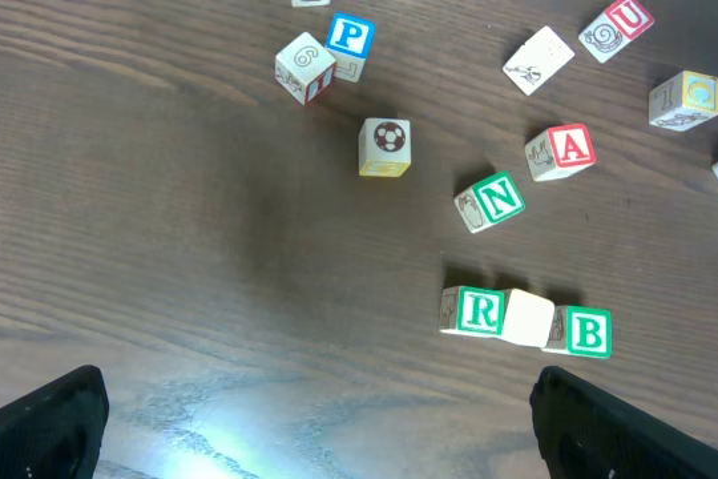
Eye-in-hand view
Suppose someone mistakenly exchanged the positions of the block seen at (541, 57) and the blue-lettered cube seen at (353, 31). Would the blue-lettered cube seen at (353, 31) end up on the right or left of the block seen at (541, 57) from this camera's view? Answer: Right.
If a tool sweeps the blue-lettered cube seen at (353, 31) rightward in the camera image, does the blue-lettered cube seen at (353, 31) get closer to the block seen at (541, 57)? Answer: Yes.
